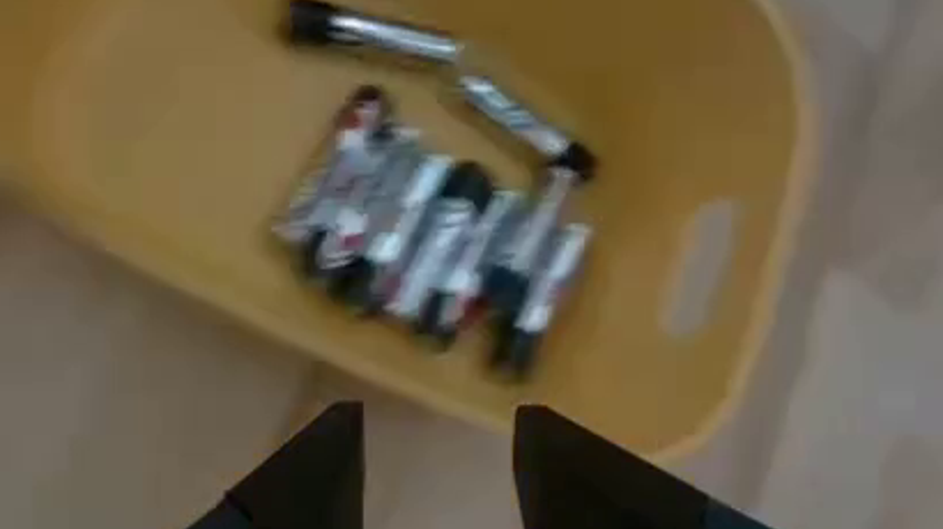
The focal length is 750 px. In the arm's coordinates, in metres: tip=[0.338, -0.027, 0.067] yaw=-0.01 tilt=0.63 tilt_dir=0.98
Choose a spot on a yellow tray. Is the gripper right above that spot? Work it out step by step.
Yellow tray: at (141, 109)
Going straight down, the gripper lands at: (303, 433)
Error right in the picture ≈ -0.041 m
Error up in the picture ≈ 0.072 m
Picture right, in the arm's axes = (cos(yaw), sin(yaw)) = (cos(-0.01), sin(-0.01)) = (1.000, -0.010)
Picture up, in the arm's axes = (-sin(yaw), cos(yaw)) = (0.010, 1.000)
Move = error right · picture right + error up · picture up = -0.041 · (1.000, -0.010) + 0.072 · (0.010, 1.000) = (-0.040, 0.072) m
New position = tip + move = (0.338, -0.027) + (-0.040, 0.072) = (0.298, 0.045) m
Distance to move = √((-0.040)² + 0.072²) = 0.082 m
Lined up (within 0.02 m)? 0.082 ≥ 0.02, so no
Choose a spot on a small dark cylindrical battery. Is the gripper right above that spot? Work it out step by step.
Small dark cylindrical battery: at (518, 334)
Going straight down, the gripper lands at: (303, 433)
Error right in the picture ≈ 0.050 m
Error up in the picture ≈ 0.023 m
Picture right, in the arm's axes = (cos(yaw), sin(yaw)) = (cos(-0.01), sin(-0.01)) = (1.000, -0.010)
Picture up, in the arm's axes = (-sin(yaw), cos(yaw)) = (0.010, 1.000)
Move = error right · picture right + error up · picture up = 0.050 · (1.000, -0.010) + 0.023 · (0.010, 1.000) = (0.050, 0.022) m
New position = tip + move = (0.338, -0.027) + (0.050, 0.022) = (0.388, -0.005) m
Distance to move = √(0.050² + 0.022²) = 0.055 m
Lined up (within 0.02 m)? 0.055 ≥ 0.02, so no
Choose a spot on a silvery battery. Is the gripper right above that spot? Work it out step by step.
Silvery battery: at (350, 162)
Going straight down, the gripper lands at: (303, 433)
Error right in the picture ≈ 0.008 m
Error up in the picture ≈ 0.064 m
Picture right, in the arm's axes = (cos(yaw), sin(yaw)) = (cos(-0.01), sin(-0.01)) = (1.000, -0.010)
Picture up, in the arm's axes = (-sin(yaw), cos(yaw)) = (0.010, 1.000)
Move = error right · picture right + error up · picture up = 0.008 · (1.000, -0.010) + 0.064 · (0.010, 1.000) = (0.009, 0.064) m
New position = tip + move = (0.338, -0.027) + (0.009, 0.064) = (0.347, 0.037) m
Distance to move = √(0.009² + 0.064²) = 0.065 m
Lined up (within 0.02 m)? 0.065 ≥ 0.02, so no
